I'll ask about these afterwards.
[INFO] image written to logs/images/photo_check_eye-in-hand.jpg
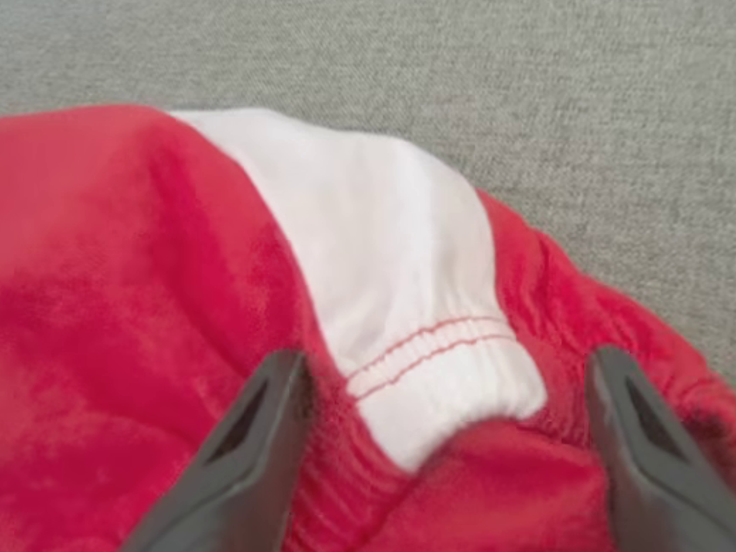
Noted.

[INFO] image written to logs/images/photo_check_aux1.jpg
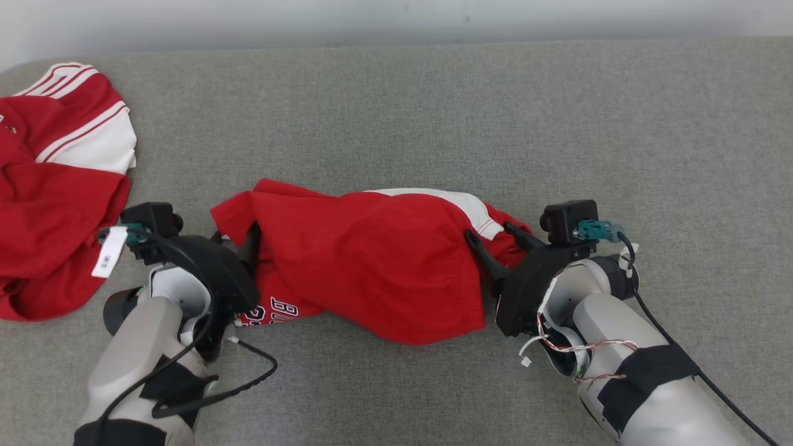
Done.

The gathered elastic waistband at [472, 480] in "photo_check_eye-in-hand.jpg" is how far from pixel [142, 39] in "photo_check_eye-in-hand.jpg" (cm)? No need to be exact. Somewhere around 17 centimeters.
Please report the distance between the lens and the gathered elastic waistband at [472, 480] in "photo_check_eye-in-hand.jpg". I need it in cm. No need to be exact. The gathered elastic waistband at [472, 480] in "photo_check_eye-in-hand.jpg" sits about 9 centimeters away.
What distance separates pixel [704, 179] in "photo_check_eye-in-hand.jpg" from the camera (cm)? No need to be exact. 12 centimeters.
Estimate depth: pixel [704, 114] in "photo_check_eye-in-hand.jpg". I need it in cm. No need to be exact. Roughly 12 centimeters from the viewpoint.
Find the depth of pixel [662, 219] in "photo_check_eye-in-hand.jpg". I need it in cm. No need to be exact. The depth is 12 centimeters.
